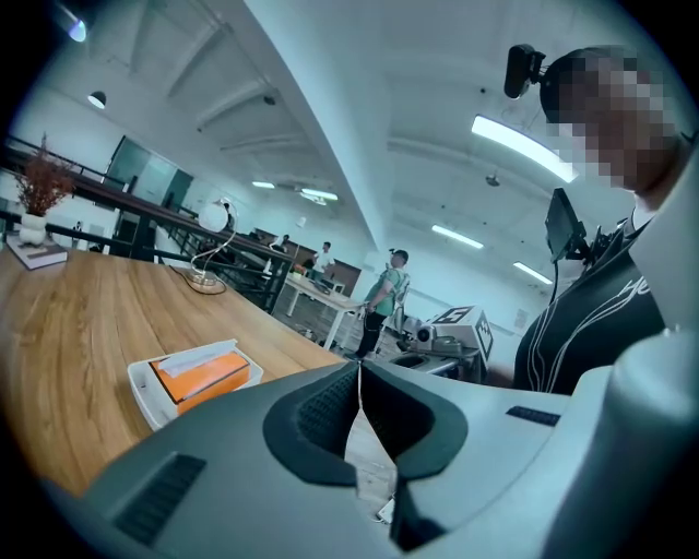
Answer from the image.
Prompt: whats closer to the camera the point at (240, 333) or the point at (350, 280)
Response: The point at (240, 333).

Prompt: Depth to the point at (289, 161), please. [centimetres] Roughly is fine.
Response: Approximately 412 centimetres.

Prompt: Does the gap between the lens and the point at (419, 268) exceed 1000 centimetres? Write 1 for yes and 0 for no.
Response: 0

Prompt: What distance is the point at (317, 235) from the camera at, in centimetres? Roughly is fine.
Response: Approximately 581 centimetres.

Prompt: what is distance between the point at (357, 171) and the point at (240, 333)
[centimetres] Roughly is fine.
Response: Approximately 244 centimetres.

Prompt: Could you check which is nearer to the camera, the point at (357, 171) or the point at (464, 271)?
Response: The point at (357, 171).

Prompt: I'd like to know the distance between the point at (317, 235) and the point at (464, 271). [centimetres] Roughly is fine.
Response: Approximately 514 centimetres.

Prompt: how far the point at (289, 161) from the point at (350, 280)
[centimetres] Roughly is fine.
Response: Approximately 426 centimetres.

